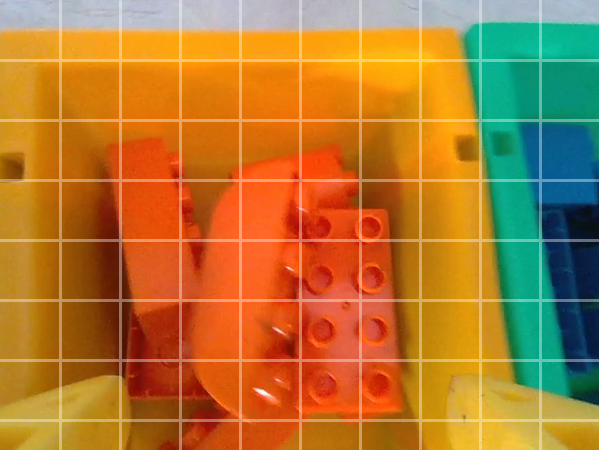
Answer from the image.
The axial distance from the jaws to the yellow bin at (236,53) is fifty-two millimetres.
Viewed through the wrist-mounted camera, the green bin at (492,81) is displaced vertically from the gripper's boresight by fifty-nine millimetres up.
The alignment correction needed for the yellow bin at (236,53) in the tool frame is thirteen millimetres to the left and sixty-six millimetres up.
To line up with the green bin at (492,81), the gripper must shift right.
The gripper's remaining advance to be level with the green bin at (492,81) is fifty-five millimetres.
